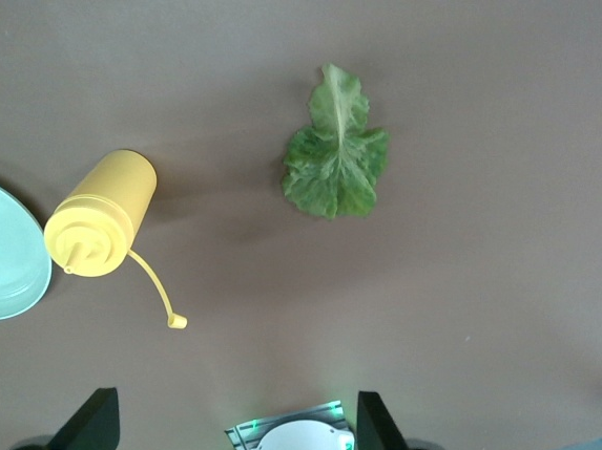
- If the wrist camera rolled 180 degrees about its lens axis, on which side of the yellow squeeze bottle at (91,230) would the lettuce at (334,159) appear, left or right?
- left
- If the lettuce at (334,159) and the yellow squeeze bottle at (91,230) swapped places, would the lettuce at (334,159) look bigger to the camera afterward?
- yes
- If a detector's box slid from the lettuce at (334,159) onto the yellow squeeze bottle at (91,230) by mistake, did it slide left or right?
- left
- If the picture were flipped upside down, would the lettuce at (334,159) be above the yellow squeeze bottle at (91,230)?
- no
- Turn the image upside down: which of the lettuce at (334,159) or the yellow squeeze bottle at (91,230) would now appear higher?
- the yellow squeeze bottle
